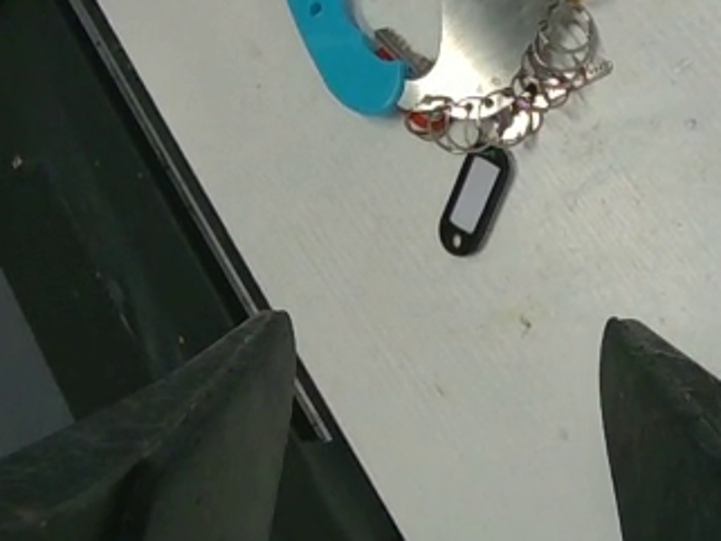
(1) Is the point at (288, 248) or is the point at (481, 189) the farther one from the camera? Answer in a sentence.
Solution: The farther one is the point at (288, 248).
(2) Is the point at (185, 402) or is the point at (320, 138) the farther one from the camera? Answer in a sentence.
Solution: The farther one is the point at (320, 138).
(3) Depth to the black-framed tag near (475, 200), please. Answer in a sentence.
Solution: The black-framed tag near (475, 200) sits about 35.7 cm away.
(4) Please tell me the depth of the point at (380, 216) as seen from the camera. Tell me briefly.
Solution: Roughly 38.9 cm from the viewpoint.
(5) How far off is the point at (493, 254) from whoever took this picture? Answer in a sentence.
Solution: The point at (493, 254) sits about 35.7 cm away.
